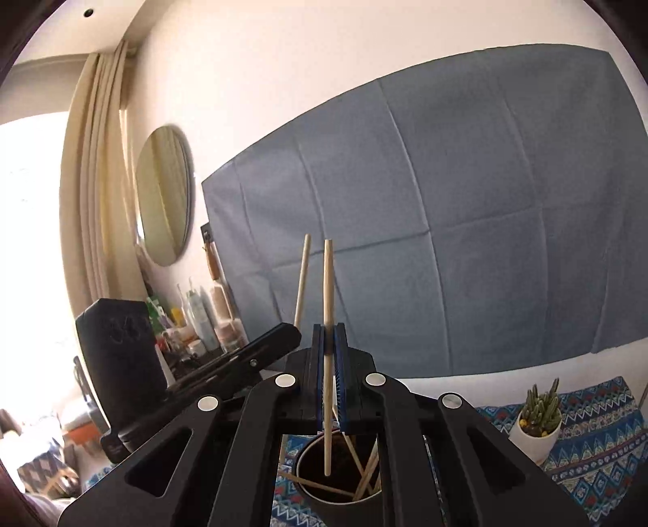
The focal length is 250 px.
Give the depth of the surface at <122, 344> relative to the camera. 0.126 m.
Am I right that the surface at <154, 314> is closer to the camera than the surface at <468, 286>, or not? No.
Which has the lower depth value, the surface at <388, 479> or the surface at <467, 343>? The surface at <388, 479>.
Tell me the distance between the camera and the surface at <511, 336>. 0.352 m.
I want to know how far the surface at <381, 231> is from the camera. 0.440 m.
